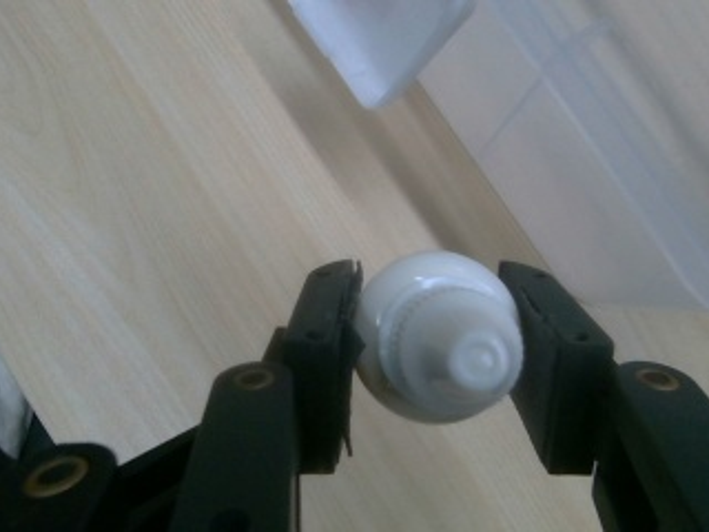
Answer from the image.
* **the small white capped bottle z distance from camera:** 2.9 inches.
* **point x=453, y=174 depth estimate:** 8.3 inches.
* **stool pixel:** Stool not found.
